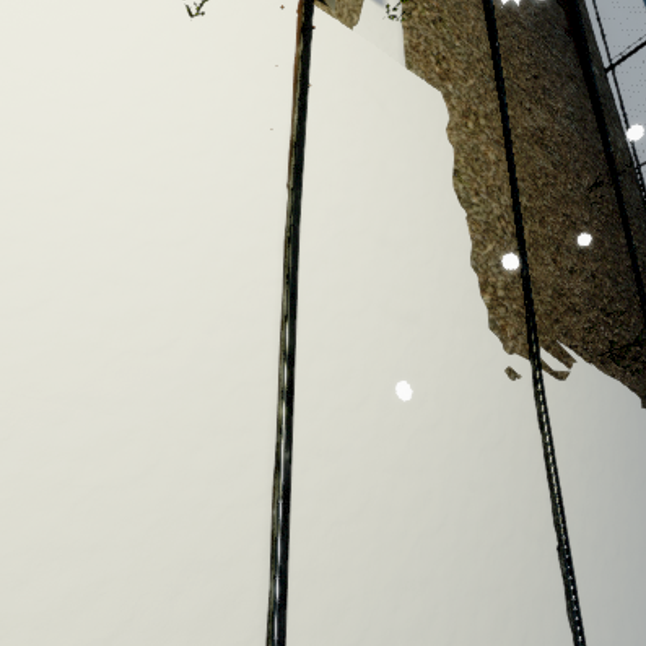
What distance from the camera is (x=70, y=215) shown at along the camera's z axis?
98.9 inches

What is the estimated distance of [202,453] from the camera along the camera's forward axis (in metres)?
2.48

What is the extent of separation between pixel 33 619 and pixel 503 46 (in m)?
7.04

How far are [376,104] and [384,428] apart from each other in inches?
109

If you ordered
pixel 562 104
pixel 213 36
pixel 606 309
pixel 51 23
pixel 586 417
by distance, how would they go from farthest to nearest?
1. pixel 562 104
2. pixel 606 309
3. pixel 586 417
4. pixel 213 36
5. pixel 51 23

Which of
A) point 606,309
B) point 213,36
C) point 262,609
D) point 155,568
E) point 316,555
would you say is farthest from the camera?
point 606,309

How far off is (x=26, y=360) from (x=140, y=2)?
98.5 inches

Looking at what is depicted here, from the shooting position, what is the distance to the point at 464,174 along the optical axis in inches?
193

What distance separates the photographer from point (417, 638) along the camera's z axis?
285 centimetres

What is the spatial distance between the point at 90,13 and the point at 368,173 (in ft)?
7.01

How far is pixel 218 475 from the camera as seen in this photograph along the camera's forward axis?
2.49 metres

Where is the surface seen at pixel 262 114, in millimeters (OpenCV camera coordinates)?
(-431, -1425, 3611)

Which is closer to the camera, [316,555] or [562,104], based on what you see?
[316,555]

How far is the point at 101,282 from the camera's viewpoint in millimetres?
2480

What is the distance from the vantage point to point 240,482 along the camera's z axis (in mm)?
2554

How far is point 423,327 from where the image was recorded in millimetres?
3839

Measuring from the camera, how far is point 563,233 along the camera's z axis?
18.4 ft

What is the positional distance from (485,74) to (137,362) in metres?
5.09

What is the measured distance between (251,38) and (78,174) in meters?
1.92

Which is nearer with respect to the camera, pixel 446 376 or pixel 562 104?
pixel 446 376

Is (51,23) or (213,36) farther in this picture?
(213,36)

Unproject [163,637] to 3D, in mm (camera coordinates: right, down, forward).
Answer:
(-677, 1327, 2088)

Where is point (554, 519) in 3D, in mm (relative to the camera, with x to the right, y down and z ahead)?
(1657, 1440, 3929)
